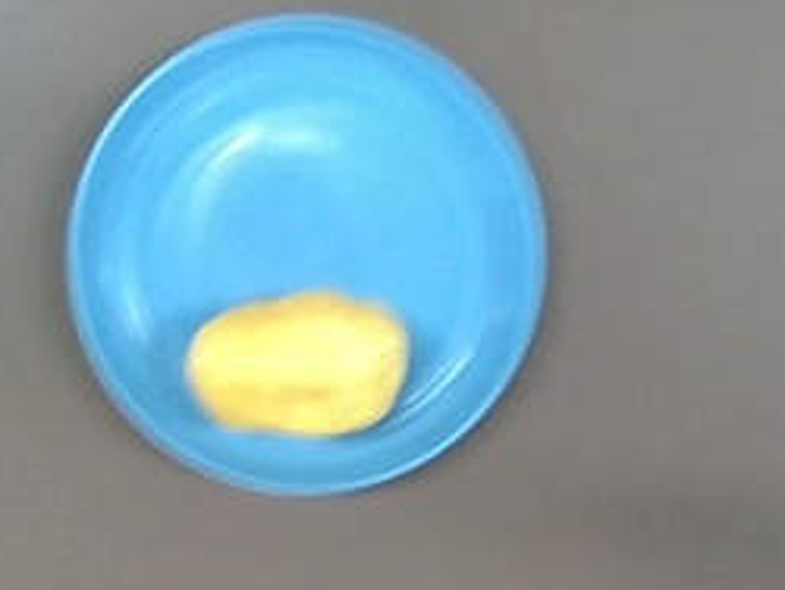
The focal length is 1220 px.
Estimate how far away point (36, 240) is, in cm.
52.6
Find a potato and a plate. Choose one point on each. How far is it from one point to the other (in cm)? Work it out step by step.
Potato: pixel (312, 362), depth ≈ 49.1 cm
Plate: pixel (306, 152), depth ≈ 51.7 cm
Offset in the image plane ≈ 9.2 cm
Depth offset = 51.7 - 49.1 = 2.6 cm
Total distance = √(offset in the image plane² + depth offset²) = √(9.2² + 2.6²) = 9.6 cm
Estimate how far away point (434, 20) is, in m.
0.51
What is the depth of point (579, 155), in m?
0.53
